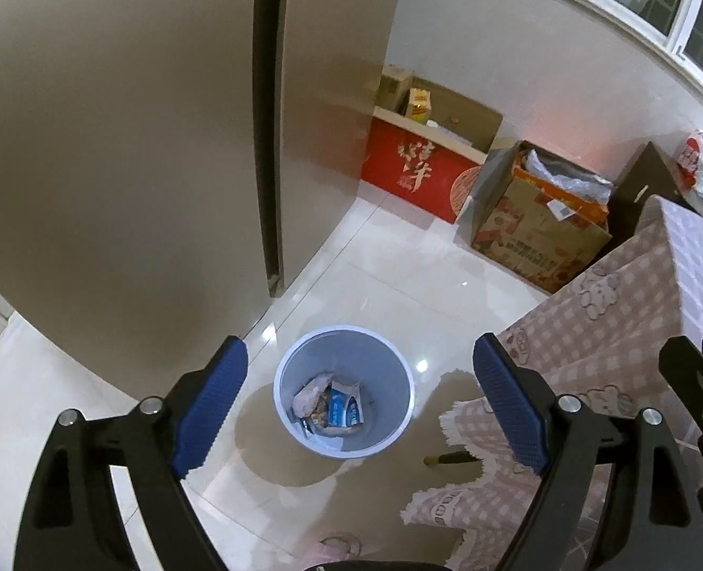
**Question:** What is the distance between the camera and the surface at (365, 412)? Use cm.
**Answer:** 71.1

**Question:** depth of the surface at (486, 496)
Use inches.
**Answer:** 12.5

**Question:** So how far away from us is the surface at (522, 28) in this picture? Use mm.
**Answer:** 675

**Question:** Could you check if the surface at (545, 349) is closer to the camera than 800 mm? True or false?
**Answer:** true

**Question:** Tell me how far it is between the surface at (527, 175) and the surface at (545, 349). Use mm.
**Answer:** 665

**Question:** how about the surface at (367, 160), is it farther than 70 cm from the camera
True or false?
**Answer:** true

